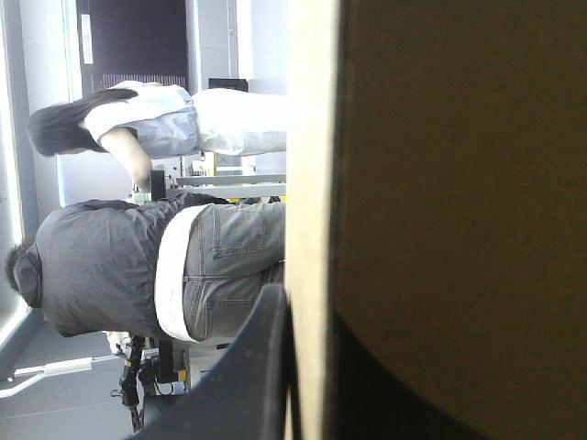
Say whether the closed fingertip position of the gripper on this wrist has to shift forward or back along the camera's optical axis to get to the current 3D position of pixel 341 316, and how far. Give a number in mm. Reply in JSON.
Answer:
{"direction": "back", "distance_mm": 48}

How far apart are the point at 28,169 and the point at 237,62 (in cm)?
195.5

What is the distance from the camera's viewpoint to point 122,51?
11.361 feet

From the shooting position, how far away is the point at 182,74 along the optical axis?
3.597 m

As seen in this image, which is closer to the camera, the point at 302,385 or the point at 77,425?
the point at 302,385

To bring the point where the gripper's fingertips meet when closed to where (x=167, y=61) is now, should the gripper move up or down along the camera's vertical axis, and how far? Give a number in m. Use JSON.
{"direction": "up", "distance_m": 1.091}

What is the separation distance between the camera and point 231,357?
0.082 metres

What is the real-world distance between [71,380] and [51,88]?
2144 millimetres

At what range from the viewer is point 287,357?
0.094 meters

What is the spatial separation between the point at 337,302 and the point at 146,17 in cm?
383.0

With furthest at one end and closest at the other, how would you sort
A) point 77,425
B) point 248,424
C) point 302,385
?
point 77,425 → point 302,385 → point 248,424

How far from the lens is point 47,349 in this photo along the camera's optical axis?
11.479ft

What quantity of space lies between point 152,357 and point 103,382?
1.146 meters

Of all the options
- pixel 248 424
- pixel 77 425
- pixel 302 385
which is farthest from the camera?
pixel 77 425

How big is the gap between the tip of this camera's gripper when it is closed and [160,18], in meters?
3.788

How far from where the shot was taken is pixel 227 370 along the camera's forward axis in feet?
0.254

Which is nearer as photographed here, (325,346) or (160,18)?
(325,346)

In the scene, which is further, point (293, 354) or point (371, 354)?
point (293, 354)

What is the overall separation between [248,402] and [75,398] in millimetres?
3389

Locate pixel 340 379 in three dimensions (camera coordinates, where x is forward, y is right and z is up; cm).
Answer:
(7.4, 0.8, -2.9)

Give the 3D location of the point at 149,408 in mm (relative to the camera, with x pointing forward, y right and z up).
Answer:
(2069, -632, -955)

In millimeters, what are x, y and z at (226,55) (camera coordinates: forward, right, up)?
(3683, -517, 1152)

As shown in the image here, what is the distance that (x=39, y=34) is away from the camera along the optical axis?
3442 millimetres

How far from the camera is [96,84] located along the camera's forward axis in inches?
136.14

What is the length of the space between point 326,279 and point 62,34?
4015 mm

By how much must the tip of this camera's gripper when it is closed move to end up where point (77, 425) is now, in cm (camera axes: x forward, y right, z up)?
(260.7, -126.5, -133.0)

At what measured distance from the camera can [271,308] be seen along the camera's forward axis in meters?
0.100
